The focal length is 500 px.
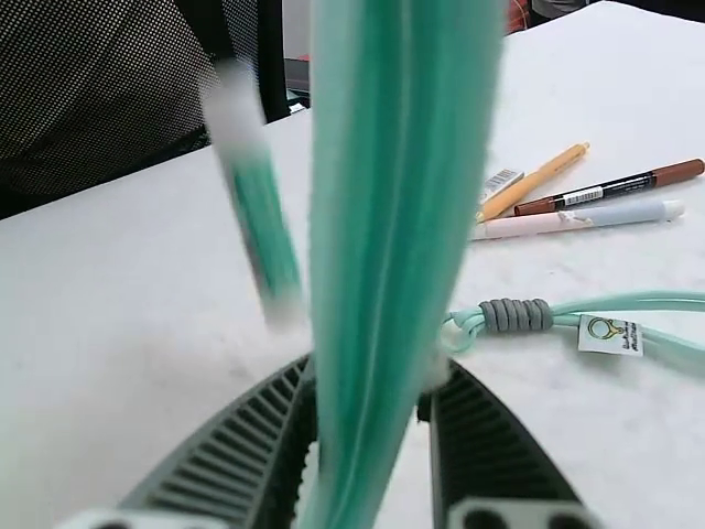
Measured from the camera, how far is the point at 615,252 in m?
0.319

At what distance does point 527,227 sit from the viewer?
342mm

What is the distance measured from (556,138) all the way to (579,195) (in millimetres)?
99

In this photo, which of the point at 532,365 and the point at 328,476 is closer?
the point at 328,476

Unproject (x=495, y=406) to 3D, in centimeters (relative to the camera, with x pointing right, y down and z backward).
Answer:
(3.0, 2.9, -10.6)

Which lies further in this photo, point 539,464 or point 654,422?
point 654,422

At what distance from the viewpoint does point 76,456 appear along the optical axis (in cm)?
25.3

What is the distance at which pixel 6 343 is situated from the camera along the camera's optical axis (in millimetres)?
324

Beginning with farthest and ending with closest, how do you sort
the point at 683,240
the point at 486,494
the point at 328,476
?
1. the point at 683,240
2. the point at 328,476
3. the point at 486,494

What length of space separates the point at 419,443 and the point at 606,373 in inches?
4.05

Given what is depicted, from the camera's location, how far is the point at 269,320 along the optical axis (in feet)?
0.974

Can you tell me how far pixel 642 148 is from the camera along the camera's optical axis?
40.0 cm

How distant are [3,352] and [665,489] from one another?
1.222 ft

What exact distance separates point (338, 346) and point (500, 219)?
0.877 ft

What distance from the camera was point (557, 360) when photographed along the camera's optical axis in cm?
26.3

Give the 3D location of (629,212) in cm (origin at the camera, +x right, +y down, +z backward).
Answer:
(18.6, -3.7, -33.8)

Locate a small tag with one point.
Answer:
(610, 334)

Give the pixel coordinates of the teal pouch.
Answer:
(402, 211)

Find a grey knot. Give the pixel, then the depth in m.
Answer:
(514, 313), 0.274 m

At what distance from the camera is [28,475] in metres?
0.250
